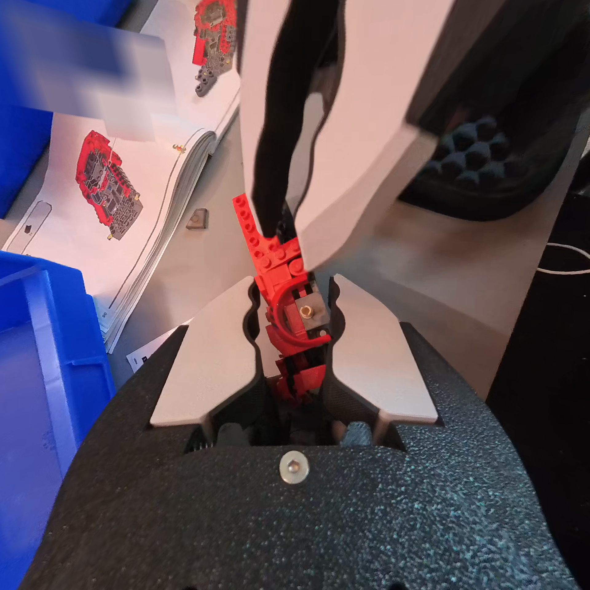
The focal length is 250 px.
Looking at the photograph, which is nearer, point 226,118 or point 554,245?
point 554,245

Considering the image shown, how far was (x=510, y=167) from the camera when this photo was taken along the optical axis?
15.7 cm

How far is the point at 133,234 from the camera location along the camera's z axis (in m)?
0.198

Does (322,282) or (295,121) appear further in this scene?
(322,282)

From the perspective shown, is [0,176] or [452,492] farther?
[0,176]

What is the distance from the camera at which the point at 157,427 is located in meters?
0.061

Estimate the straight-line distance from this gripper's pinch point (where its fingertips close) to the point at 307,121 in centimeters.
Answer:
14.3

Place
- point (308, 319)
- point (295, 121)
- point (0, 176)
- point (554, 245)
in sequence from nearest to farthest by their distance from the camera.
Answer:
1. point (295, 121)
2. point (308, 319)
3. point (554, 245)
4. point (0, 176)

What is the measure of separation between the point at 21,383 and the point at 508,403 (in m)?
0.347

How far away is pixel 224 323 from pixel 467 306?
160 mm

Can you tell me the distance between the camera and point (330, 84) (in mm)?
93

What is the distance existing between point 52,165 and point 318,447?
0.999 ft

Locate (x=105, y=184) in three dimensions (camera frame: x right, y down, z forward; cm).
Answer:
(-15.4, -9.0, 20.2)

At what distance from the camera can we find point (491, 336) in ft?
0.531

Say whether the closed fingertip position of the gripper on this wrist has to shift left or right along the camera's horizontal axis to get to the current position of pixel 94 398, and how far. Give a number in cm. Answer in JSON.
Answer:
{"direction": "left", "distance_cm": 11.7}

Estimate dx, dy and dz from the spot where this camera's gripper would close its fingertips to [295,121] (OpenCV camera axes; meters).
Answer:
(0.000, -0.051, -0.059)

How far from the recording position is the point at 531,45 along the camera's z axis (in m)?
0.048

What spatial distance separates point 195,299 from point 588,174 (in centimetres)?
54.6

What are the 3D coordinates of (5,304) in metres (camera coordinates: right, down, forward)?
(-0.192, 0.007, 0.165)

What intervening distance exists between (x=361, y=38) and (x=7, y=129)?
0.291 metres

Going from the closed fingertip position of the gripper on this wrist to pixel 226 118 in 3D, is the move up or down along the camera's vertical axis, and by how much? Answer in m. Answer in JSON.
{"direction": "up", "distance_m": 0.138}

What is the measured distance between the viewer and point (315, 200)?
7.3 cm

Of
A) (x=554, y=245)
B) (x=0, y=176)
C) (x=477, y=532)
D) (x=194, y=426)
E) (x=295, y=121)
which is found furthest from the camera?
(x=0, y=176)

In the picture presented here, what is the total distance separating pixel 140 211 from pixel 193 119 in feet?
0.298

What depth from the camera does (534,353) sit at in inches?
6.29

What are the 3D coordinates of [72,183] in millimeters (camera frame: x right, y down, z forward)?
(-190, -95, 211)

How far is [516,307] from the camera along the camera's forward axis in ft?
0.533
